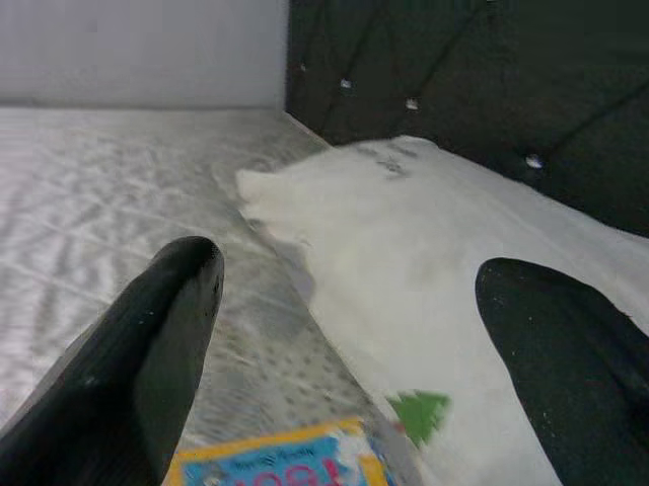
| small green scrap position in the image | (x=420, y=415) |
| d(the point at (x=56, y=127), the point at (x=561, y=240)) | 1.102 meters |
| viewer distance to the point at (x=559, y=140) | 0.506 meters |
